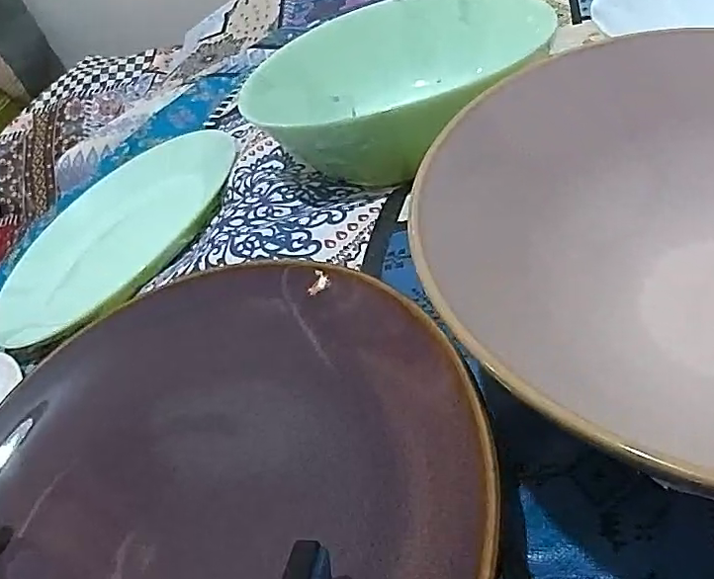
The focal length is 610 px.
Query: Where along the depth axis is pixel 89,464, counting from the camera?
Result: 17.9 centimeters
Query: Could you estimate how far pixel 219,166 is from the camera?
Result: 33.3 centimeters
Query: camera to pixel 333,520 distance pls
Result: 12.8 centimeters
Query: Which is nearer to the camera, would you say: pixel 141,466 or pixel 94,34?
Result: pixel 141,466
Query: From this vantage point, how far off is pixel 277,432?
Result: 15.6 centimeters
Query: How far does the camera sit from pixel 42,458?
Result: 18.6 centimeters
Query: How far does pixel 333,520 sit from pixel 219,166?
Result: 24.9 centimeters
